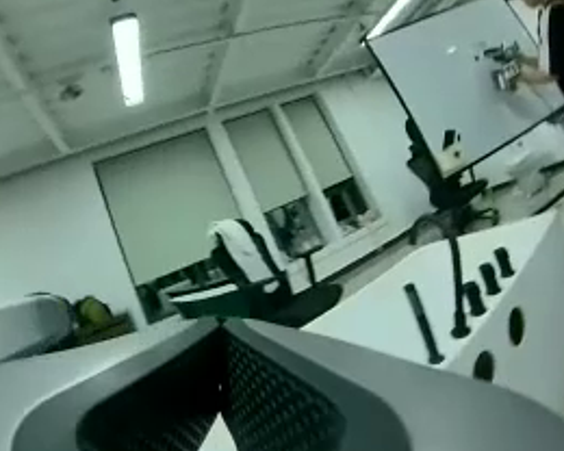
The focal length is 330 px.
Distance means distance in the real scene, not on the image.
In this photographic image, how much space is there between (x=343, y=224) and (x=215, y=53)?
284.6 cm

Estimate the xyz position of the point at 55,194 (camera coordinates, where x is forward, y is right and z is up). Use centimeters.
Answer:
(326.7, -262.9, 28.2)

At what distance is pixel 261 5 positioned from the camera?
259.2 cm

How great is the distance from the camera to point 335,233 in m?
4.453

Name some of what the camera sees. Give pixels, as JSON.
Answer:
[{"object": "bathtub", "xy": [534, 265]}]

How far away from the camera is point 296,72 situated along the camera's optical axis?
4336mm

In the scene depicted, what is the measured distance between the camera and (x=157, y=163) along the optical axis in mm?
3822

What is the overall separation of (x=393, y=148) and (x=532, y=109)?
3246mm

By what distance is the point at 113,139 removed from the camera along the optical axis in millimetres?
3427

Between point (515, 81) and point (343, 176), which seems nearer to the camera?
point (515, 81)

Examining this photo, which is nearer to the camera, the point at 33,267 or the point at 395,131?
the point at 33,267

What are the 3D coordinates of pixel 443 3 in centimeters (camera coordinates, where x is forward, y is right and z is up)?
(334.1, 211.4, 261.7)

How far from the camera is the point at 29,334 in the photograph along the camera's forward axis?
0.402 feet

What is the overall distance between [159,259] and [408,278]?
292.4 centimetres

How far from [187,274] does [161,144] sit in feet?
5.466

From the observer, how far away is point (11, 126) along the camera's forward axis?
96.68 inches

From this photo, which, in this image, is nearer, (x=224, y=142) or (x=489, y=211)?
(x=489, y=211)

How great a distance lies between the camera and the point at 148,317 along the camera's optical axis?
3580 millimetres
